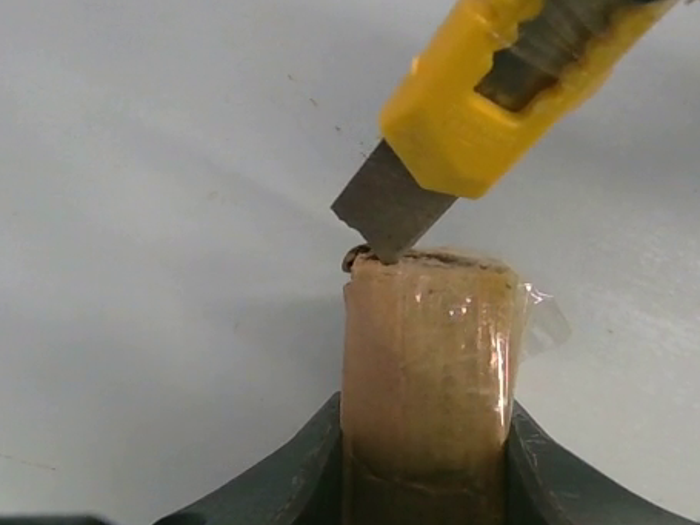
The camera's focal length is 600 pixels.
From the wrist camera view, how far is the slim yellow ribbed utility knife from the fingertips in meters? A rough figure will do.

roughly 0.09 m

